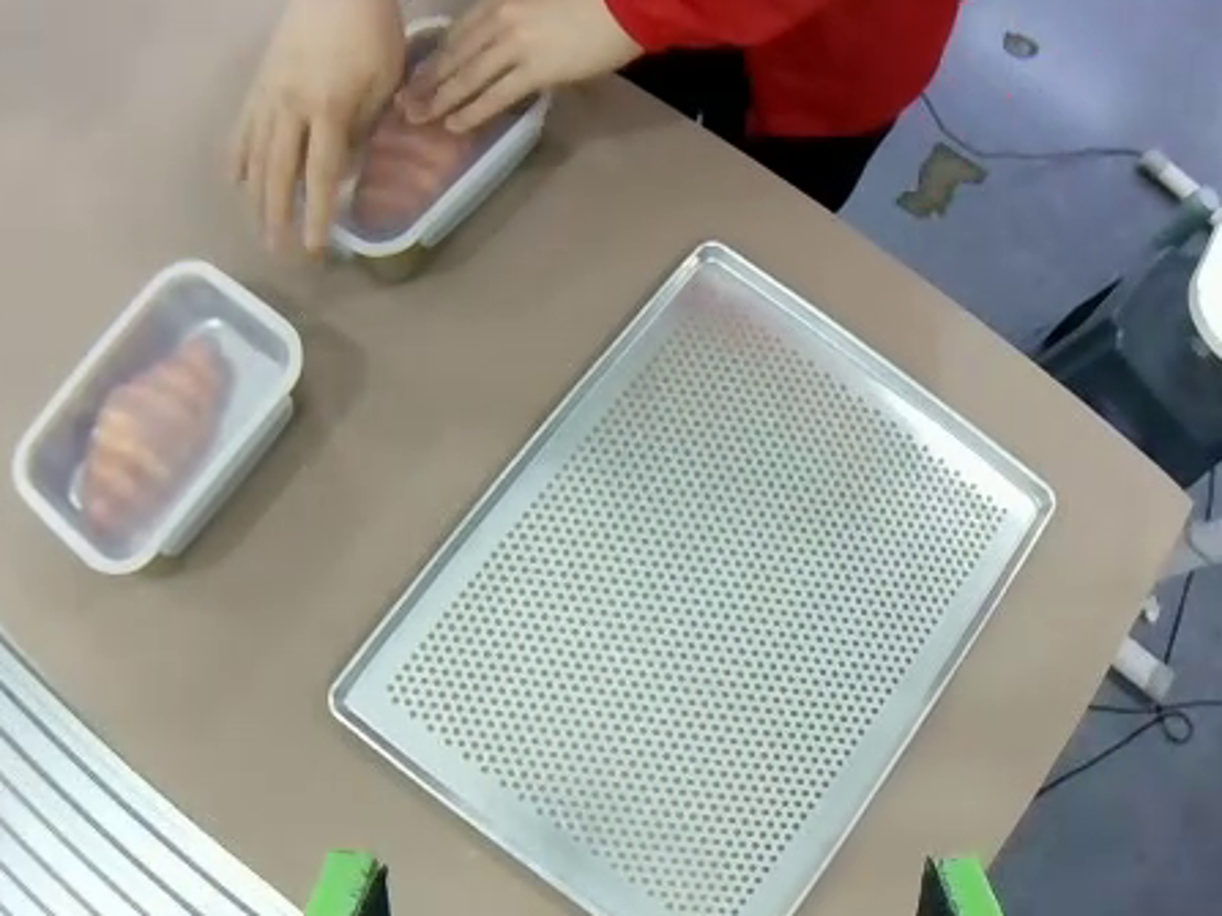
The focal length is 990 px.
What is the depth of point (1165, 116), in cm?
184.4
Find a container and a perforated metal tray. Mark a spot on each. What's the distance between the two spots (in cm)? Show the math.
Container: at (173, 408), depth ≈ 57.9 cm
Perforated metal tray: at (671, 654), depth ≈ 61.2 cm
Difference across the image ≈ 35.7 cm
Depth difference = 61.2 − 57.9 = 3.3 cm
Distance = √(difference across the image² + depth difference²) = √(35.7² + 3.3²) = 35.9 cm
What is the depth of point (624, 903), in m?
0.58
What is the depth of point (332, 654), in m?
0.59
